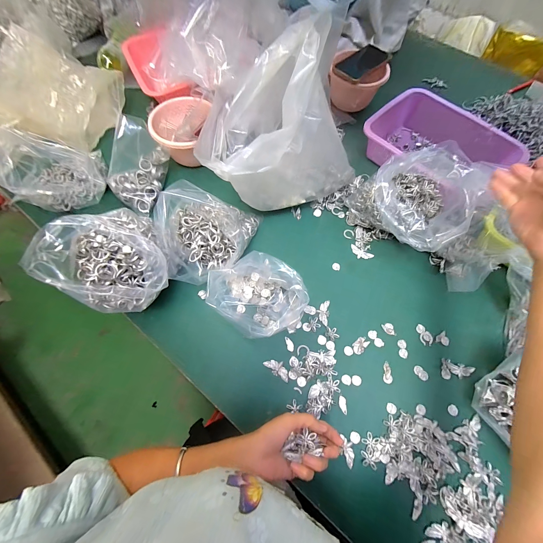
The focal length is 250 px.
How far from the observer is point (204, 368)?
0.415 metres

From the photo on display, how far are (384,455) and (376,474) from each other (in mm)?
28

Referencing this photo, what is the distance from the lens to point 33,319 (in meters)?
1.104

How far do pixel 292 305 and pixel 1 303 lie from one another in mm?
1427

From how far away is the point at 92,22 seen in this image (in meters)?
0.701

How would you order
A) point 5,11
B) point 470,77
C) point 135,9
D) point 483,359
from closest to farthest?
point 483,359, point 135,9, point 5,11, point 470,77

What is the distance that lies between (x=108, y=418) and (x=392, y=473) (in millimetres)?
1081

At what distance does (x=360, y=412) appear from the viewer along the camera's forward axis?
0.394 m

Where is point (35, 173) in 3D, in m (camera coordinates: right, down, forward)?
(-0.444, -0.185, 0.466)

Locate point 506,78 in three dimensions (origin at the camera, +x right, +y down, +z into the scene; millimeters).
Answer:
(718, -590, 757)

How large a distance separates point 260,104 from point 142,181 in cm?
30.5

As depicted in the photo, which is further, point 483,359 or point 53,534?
point 483,359

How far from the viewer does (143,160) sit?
52.3 cm

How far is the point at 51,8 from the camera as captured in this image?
0.669 m

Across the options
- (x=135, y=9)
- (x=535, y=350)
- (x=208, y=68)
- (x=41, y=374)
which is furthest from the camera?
(x=41, y=374)

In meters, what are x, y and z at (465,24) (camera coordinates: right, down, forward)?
(0.950, -1.209, 1.213)

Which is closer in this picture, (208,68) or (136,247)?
(136,247)

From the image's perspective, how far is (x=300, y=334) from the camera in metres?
0.440

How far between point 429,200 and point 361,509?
1.658 ft

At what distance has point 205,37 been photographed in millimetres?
494

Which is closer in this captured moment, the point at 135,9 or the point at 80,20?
the point at 135,9

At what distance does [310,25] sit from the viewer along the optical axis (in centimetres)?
33.6

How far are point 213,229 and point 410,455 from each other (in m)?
0.467
